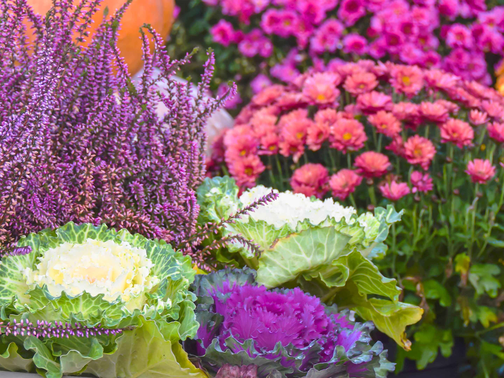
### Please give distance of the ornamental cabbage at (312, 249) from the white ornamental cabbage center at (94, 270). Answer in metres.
Roughly 0.220 m in a straight line.

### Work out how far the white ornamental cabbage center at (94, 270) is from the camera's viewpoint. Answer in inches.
28.5 in from the camera.

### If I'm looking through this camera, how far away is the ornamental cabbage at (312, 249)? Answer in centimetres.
Somewhere near 79.3 cm.

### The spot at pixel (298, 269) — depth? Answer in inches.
Somewhere near 31.7 in.

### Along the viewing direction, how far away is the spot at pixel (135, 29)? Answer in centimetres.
That's 110.8 cm.

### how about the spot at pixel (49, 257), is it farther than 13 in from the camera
Yep

